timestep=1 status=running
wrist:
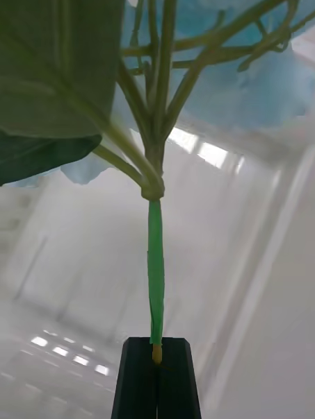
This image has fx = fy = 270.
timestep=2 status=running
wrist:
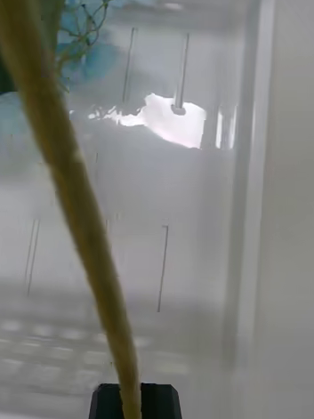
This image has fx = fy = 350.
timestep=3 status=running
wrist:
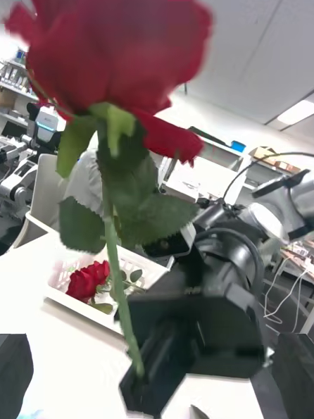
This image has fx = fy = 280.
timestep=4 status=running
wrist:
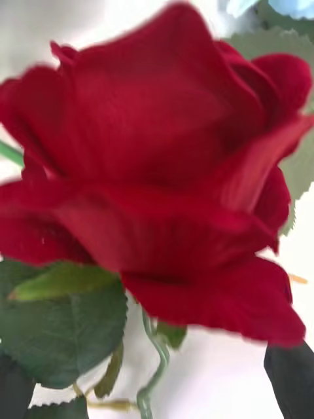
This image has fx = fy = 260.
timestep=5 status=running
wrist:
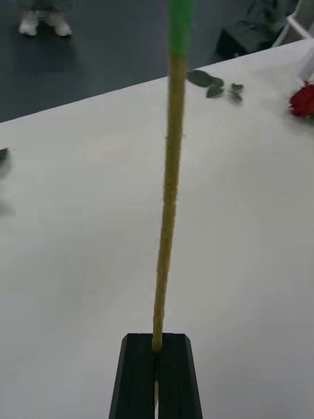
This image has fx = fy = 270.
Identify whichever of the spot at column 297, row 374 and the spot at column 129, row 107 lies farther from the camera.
the spot at column 129, row 107
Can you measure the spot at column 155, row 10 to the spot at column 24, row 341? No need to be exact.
120 inches
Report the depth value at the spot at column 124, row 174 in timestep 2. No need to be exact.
12 inches
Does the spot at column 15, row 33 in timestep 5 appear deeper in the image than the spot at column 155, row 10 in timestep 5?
no
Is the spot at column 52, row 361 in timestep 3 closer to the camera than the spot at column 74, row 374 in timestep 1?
no
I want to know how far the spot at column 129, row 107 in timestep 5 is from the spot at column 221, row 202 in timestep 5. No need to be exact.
11 inches
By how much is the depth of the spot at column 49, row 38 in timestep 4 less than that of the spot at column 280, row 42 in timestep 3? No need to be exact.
114 inches
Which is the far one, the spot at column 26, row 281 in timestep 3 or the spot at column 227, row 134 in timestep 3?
the spot at column 227, row 134 in timestep 3
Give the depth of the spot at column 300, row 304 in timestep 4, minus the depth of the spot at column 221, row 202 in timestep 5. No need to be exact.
-13 inches
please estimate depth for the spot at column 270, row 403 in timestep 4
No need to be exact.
6 inches
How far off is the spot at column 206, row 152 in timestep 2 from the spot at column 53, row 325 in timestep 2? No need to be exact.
8 inches
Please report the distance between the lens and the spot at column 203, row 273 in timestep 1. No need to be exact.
12 inches
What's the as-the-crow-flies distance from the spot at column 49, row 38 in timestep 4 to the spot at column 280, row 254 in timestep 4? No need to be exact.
6 inches
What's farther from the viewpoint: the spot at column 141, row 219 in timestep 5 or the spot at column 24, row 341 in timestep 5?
the spot at column 141, row 219 in timestep 5
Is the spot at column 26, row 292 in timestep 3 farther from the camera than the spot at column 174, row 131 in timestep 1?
yes
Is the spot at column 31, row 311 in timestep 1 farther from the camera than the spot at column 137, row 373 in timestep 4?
yes
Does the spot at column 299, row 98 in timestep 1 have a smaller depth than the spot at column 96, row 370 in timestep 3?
yes
